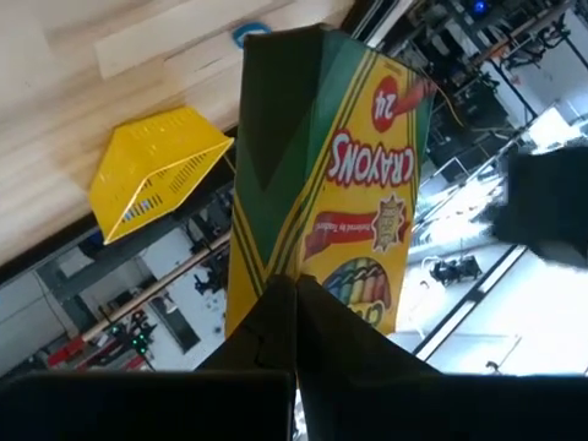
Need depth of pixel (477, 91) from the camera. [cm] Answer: 412.1 cm.
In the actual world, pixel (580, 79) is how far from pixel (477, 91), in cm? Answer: 90.4 cm.
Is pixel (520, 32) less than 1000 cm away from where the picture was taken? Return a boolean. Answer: True
